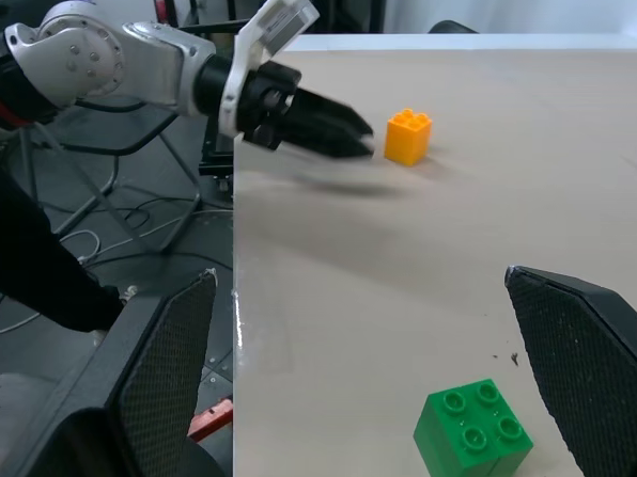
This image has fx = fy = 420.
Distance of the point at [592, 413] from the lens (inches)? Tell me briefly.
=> 2.8 inches from the camera.
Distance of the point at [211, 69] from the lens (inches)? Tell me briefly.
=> 12.3 inches from the camera.
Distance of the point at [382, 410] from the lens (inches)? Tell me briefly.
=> 8.1 inches from the camera.
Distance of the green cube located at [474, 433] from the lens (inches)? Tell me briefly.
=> 6.5 inches from the camera.
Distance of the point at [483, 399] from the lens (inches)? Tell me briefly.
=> 6.8 inches from the camera.
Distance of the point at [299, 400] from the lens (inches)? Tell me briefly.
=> 8.3 inches from the camera.
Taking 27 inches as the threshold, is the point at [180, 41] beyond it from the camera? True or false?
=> false
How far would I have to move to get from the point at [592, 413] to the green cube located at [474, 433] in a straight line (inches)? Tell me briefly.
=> ~4.2 inches
